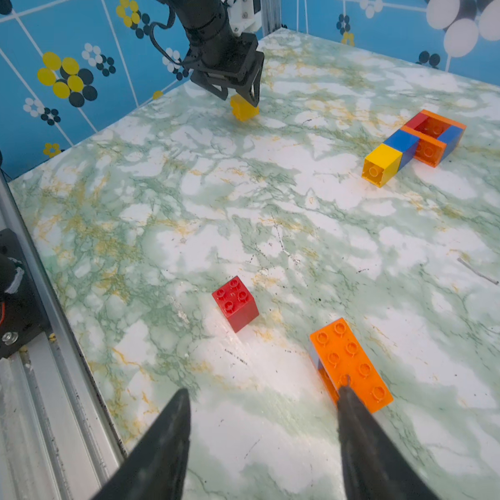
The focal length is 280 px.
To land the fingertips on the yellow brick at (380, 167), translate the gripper 15.7 cm right, 0.8 cm up and 31.3 cm forward.
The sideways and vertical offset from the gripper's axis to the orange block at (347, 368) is 6.3 cm right and 8.3 cm down.
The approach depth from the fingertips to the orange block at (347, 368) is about 8.7 cm.
